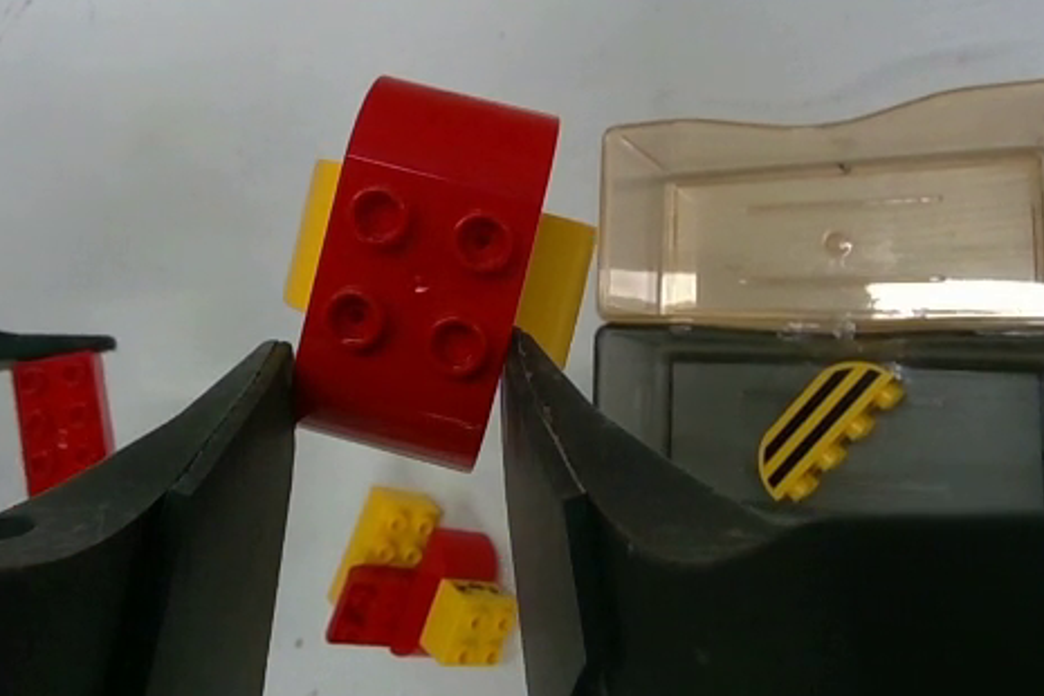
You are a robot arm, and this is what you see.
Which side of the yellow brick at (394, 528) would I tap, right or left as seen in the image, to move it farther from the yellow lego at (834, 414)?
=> right
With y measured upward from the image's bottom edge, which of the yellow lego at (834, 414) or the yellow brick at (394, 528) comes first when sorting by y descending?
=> the yellow lego
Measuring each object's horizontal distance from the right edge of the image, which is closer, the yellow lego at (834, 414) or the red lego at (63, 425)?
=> the yellow lego
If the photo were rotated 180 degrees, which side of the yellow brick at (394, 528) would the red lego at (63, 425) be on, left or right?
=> right
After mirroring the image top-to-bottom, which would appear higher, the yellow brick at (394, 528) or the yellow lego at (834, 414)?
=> the yellow brick
